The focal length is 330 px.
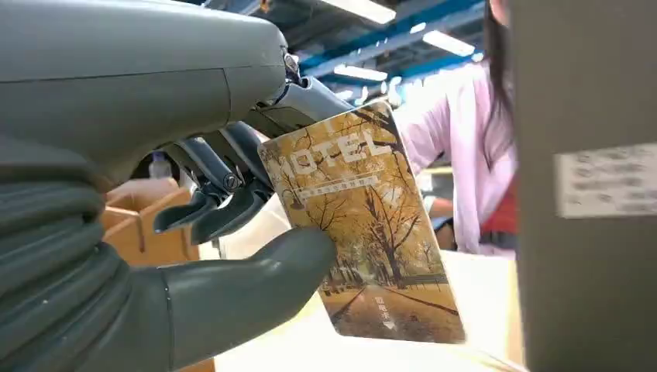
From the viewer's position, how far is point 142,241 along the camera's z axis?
0.189m

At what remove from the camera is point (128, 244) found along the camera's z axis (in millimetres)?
182
